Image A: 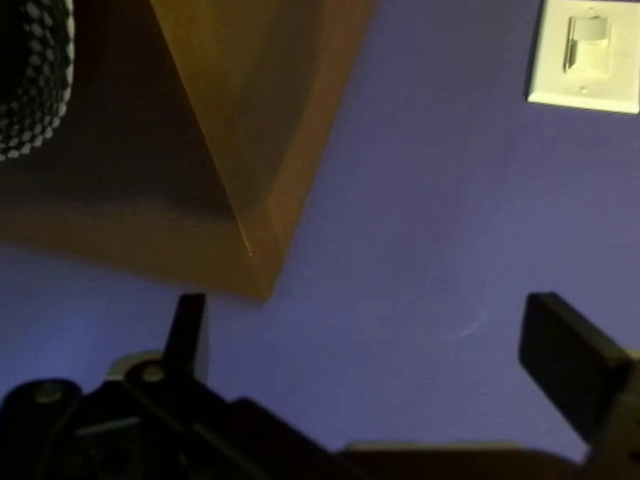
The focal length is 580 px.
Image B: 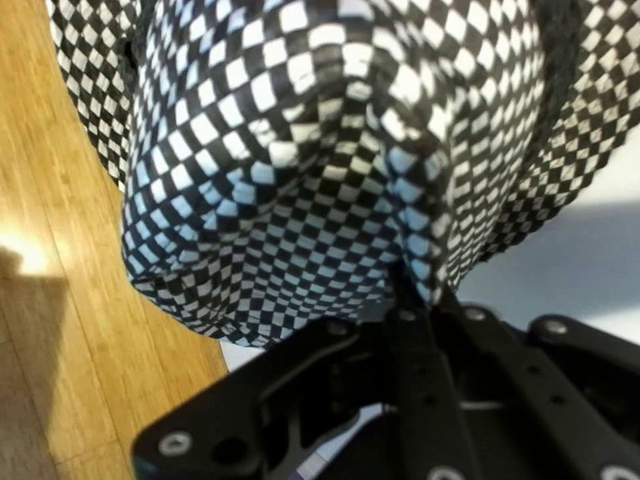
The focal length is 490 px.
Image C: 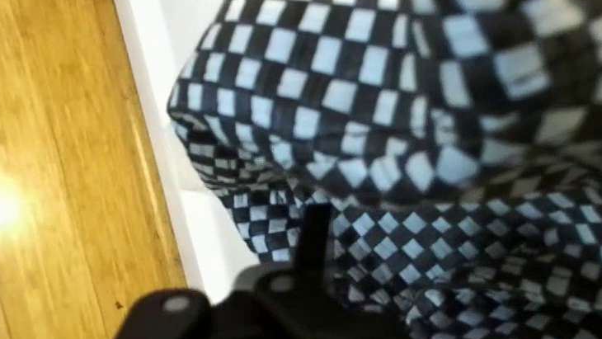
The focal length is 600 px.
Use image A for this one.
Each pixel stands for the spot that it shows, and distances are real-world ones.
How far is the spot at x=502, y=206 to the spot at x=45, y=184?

0.327 m

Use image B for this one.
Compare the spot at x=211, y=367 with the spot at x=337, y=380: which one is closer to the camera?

The spot at x=337, y=380

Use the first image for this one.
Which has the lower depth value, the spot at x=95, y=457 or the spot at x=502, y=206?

The spot at x=95, y=457

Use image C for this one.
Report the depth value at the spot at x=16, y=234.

1.123 m

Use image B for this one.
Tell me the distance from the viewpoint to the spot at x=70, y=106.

1.202 m

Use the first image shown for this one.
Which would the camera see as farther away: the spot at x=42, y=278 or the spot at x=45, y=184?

The spot at x=42, y=278

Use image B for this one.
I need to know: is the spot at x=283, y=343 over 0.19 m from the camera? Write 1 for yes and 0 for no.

0

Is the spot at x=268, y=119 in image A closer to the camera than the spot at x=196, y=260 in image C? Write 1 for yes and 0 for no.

1

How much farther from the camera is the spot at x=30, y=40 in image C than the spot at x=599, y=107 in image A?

0.660 m

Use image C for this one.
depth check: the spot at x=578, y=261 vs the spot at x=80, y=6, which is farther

The spot at x=80, y=6

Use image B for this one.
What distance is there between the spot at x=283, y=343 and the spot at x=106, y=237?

1.219 m

